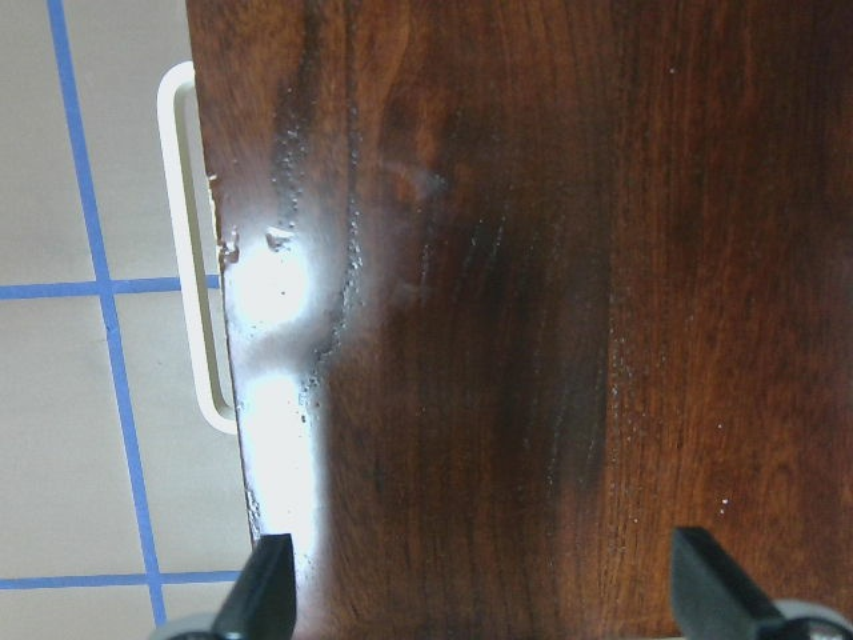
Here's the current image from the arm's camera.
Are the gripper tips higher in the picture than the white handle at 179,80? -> no
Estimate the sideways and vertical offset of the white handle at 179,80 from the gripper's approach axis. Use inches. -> left 4.7 and up 5.8
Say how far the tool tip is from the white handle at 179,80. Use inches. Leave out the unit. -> 8.8
